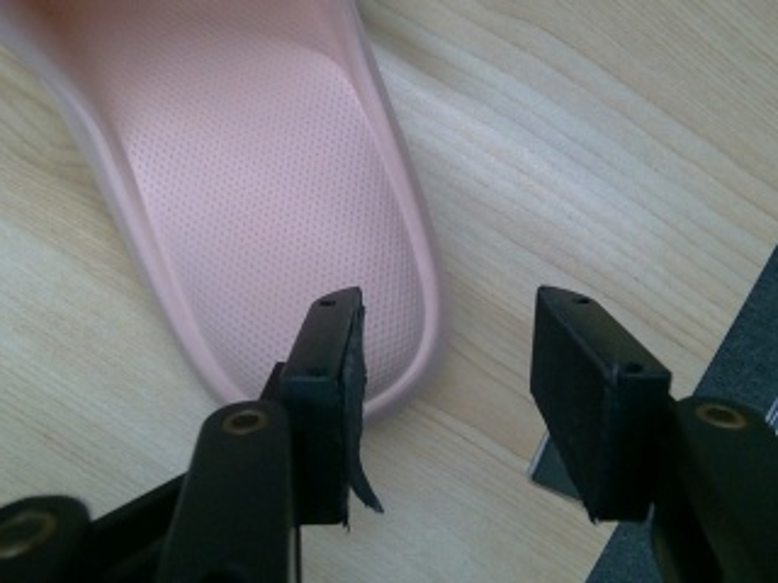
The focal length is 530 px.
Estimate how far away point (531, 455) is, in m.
0.19
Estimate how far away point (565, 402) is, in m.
0.09
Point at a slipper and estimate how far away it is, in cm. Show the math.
Pixel: (222, 98)
Endpoints: (124, 237), (378, 79)
Apparent size = sqrt((378 - 124)**2 + (237 - 79)**2) = 299 px
Real size ~ 8.7 cm
Distance = focal length * real size / apparent size = 530 * 8.7 / 299 = 15.4 cm
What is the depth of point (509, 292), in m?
0.19
